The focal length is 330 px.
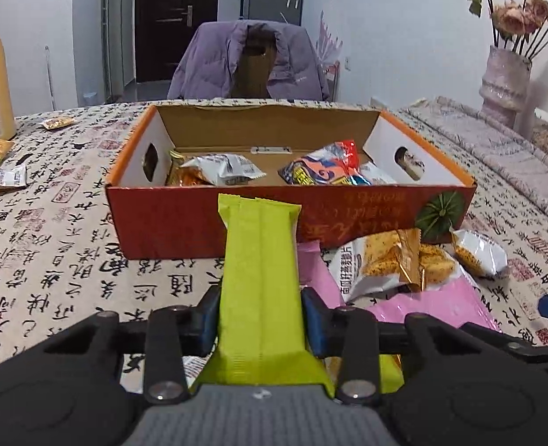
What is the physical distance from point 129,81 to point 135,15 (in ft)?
3.222

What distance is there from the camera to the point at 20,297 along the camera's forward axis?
0.203 m

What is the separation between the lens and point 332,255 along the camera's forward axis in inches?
11.13

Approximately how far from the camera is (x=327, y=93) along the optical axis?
129.8 centimetres

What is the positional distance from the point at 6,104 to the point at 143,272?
0.519 meters

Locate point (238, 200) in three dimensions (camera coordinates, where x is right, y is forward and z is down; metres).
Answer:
(-0.022, 0.201, -0.014)

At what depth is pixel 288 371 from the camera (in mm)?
107

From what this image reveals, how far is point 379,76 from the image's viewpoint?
152.4 cm

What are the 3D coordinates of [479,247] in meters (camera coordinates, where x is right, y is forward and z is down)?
(0.182, 0.251, 0.023)

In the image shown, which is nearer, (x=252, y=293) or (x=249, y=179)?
(x=252, y=293)

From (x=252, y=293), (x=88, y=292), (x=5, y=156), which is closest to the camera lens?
(x=252, y=293)

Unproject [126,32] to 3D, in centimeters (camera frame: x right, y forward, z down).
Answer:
(-193.2, 350.0, -250.1)

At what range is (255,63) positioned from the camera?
1164mm

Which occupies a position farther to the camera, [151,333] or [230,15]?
[230,15]

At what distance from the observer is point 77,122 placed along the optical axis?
1.817 feet

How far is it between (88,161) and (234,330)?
401 mm

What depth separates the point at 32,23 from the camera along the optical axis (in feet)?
5.760

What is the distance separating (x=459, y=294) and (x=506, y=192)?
32.7 centimetres

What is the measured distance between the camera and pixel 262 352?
0.109m

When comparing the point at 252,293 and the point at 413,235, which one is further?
the point at 413,235

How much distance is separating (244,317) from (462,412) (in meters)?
0.086

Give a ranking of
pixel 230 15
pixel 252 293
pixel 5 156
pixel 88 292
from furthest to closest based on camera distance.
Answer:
pixel 230 15 > pixel 5 156 > pixel 88 292 > pixel 252 293

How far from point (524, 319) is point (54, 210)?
0.483 m
